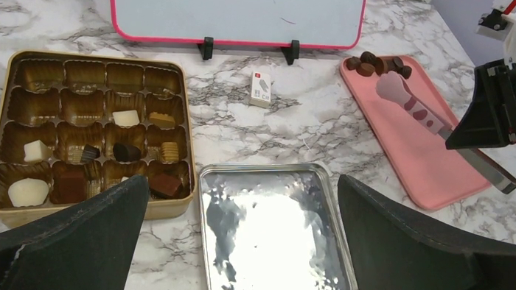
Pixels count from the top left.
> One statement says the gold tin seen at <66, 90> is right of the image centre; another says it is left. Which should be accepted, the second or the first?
the second
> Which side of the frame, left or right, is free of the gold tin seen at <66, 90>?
right
